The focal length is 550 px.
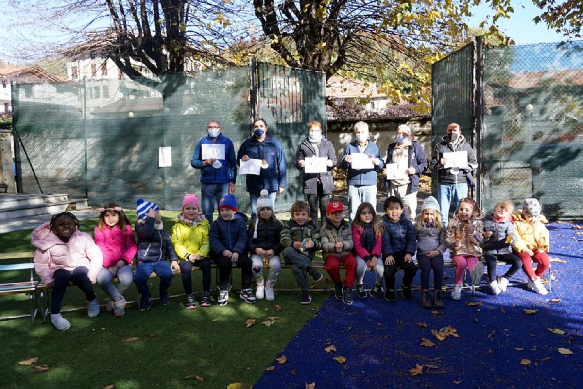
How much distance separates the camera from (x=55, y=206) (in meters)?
13.1

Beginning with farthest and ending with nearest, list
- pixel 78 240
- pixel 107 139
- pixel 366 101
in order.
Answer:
pixel 366 101
pixel 107 139
pixel 78 240

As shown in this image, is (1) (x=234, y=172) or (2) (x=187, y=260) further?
(1) (x=234, y=172)

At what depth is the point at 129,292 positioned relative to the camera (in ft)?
21.7

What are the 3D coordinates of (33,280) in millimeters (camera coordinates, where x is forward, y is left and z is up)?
(6082, 2843, -951)

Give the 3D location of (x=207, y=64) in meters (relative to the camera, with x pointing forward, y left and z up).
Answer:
(18.36, 2.81, 4.31)

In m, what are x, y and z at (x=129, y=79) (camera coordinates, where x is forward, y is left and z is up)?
(13.10, 3.84, 2.72)

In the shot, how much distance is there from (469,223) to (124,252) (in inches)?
153

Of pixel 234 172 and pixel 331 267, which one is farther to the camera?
pixel 234 172

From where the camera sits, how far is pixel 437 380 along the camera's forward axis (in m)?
4.10

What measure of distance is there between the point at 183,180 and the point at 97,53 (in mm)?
7468

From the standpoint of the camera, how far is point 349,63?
1708cm

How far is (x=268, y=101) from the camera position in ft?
39.2

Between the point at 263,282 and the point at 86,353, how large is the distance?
7.25 ft

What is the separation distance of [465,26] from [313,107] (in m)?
5.90

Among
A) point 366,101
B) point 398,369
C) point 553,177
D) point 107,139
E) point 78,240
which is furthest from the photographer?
point 366,101

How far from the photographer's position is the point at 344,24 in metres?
15.5

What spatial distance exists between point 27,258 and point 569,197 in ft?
32.0

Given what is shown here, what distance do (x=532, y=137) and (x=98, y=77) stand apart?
16434mm

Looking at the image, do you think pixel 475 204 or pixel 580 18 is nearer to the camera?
pixel 475 204

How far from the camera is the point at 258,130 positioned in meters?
8.44

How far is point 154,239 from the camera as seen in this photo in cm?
608

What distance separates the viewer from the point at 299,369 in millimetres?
4328
